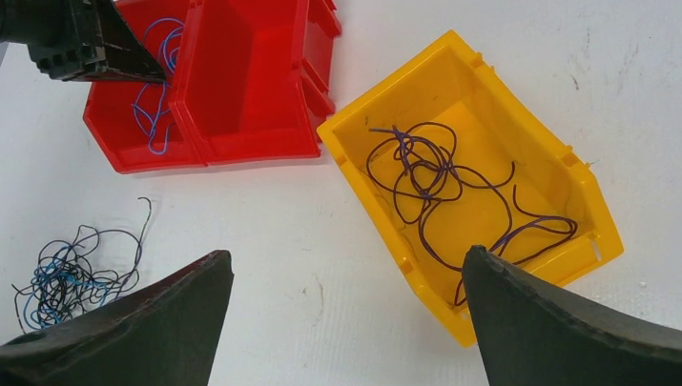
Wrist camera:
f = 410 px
yellow bin pixel: 375,204
